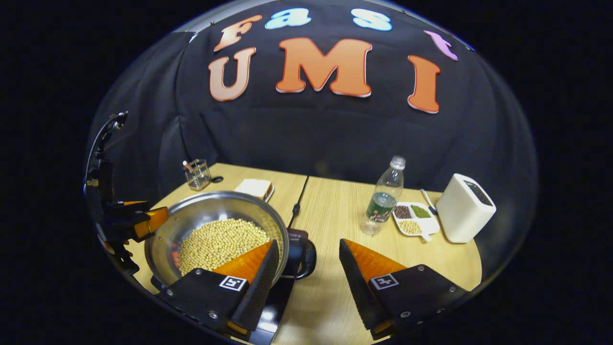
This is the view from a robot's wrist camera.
As far as I can tell, the bean dish seen at (414, 218) is 37.0 cm from the camera.
Looking at the point at (300, 246) and the point at (291, 91), what sits nearer the lens is the point at (300, 246).
Seen from the camera, the bottle seen at (385, 196) lies at a depth of 31.0 cm.
